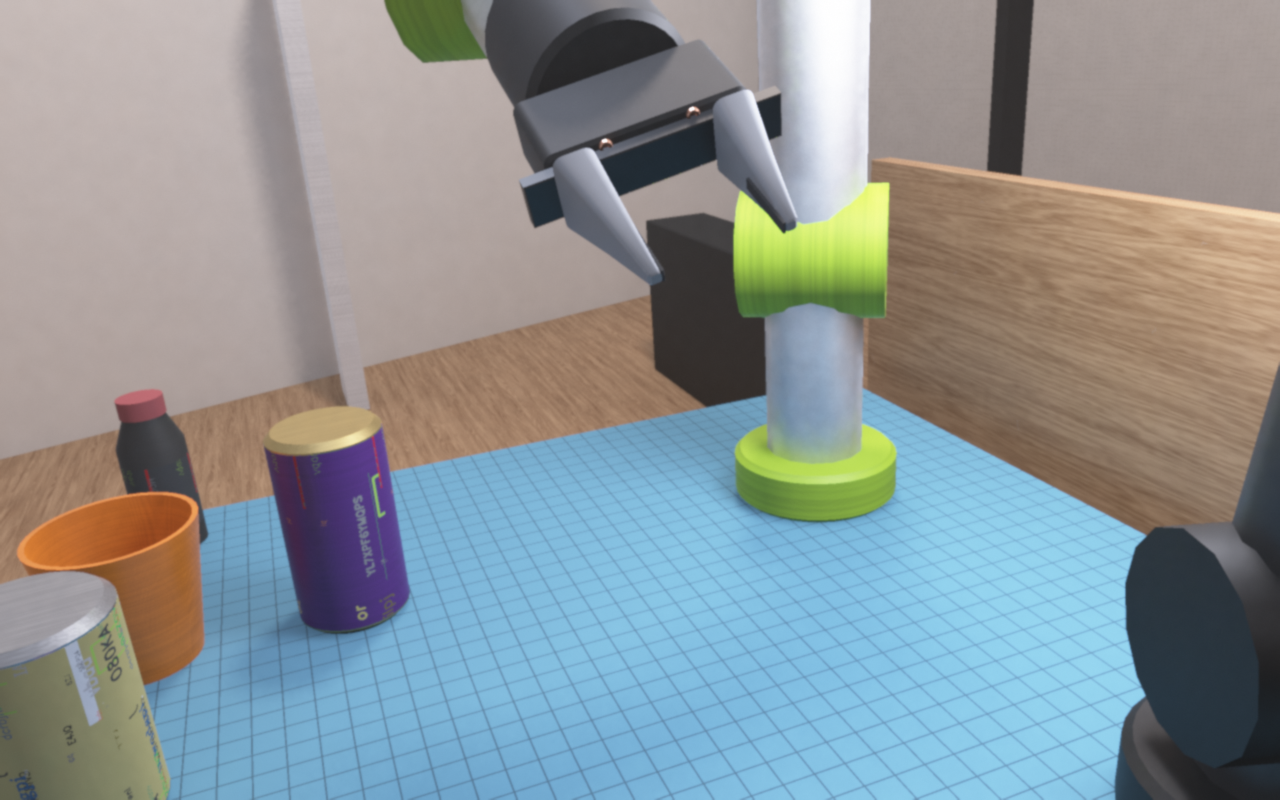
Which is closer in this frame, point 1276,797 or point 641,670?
point 1276,797

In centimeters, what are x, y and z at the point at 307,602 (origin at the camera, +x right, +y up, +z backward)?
(-19.4, -11.8, -57.2)

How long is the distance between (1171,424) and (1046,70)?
2761 millimetres

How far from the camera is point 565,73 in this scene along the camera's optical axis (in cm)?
36.4

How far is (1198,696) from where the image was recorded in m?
0.359

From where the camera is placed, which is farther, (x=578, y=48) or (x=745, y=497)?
(x=745, y=497)

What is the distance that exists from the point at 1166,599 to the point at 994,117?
1879mm

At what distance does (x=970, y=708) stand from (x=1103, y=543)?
20.1 centimetres

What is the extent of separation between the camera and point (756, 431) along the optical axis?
0.738 m

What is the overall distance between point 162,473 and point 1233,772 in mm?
632

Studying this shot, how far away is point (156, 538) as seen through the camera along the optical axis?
0.585m

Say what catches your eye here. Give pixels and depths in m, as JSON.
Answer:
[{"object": "can", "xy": [338, 518], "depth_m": 0.549}]

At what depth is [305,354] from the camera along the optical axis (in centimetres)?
312.9

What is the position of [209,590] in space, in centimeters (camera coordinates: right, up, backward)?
(-28.0, -12.4, -63.7)

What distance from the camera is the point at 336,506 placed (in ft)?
1.794

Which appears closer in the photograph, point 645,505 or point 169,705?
point 169,705

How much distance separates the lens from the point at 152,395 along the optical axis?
668mm

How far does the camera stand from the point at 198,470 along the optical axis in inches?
99.19
